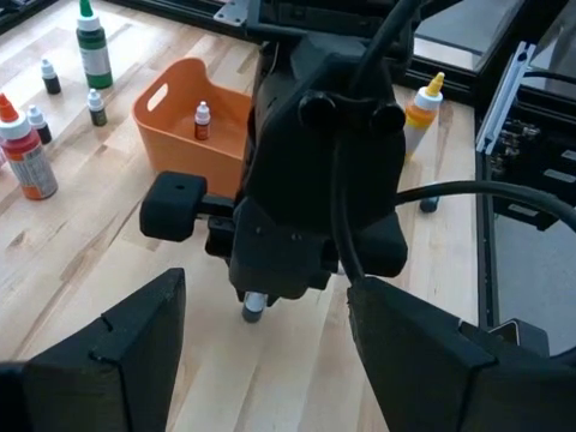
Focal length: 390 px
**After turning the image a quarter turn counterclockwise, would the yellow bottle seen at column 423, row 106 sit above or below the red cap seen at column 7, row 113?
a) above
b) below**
a)

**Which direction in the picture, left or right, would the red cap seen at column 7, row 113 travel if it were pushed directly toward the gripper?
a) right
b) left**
a)

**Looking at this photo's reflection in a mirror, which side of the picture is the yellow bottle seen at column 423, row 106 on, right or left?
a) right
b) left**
b)

